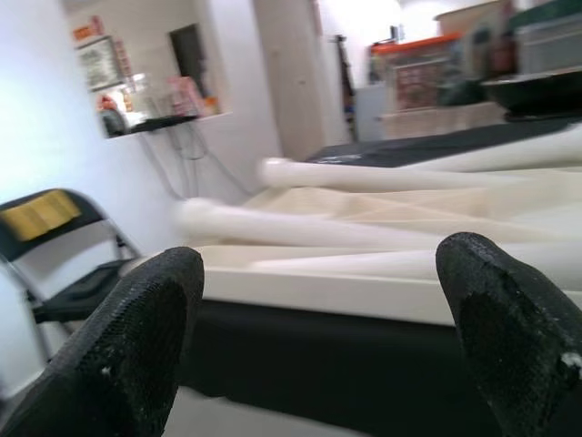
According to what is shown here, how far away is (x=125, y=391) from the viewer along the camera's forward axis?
2.43 inches

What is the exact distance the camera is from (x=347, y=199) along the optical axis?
21.17 inches

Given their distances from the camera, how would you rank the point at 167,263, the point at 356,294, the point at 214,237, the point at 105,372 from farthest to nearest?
the point at 214,237, the point at 356,294, the point at 167,263, the point at 105,372

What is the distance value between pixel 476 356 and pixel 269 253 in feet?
0.899

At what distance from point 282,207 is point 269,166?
67 mm

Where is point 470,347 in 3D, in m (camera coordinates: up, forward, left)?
(-0.029, 0.081, -0.040)

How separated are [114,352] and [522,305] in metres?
0.071

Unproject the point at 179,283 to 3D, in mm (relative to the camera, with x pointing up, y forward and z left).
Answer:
(-15, 81, 25)

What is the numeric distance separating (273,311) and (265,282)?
0.089 ft

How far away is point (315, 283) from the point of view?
0.931 feet

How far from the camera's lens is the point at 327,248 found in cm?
33.1

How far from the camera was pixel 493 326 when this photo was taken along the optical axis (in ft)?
0.239

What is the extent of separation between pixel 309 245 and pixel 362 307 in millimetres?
86

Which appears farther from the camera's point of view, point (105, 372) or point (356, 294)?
point (356, 294)

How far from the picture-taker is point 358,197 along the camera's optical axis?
53.3 centimetres

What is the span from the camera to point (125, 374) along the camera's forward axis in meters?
0.062

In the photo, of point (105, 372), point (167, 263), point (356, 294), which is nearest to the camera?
point (105, 372)

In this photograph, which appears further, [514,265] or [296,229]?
[296,229]

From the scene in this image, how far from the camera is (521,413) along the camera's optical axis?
66 mm

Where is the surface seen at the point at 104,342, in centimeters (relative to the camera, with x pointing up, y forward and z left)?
(-2.1, 6.1, 3.1)

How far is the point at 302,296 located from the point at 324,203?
0.274m

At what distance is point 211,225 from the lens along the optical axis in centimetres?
38.8

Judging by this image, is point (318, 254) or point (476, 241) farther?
point (318, 254)
